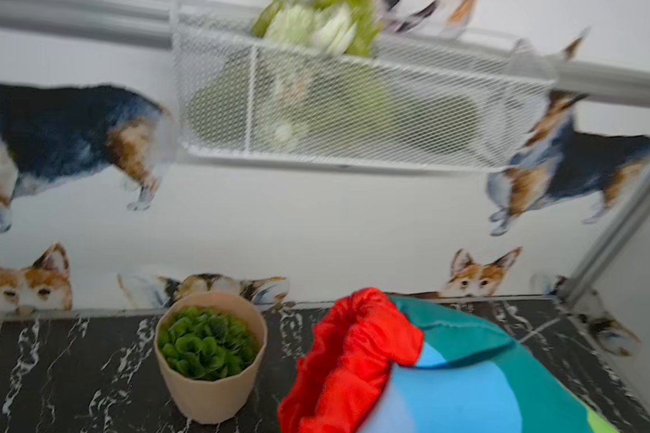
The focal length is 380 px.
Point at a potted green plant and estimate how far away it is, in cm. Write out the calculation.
Location: (210, 332)
Edges: (156, 356), (261, 359)
Size in the image = sqrt((261 - 156)^2 + (359 - 356)^2) = 105 px
Actual size: about 13.0 cm
Distance = focal length * actual size / size in the image = 380 * 13.0 / 105 = 47.0 cm
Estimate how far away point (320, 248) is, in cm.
65.2
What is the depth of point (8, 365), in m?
0.53
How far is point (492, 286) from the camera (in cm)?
80.6
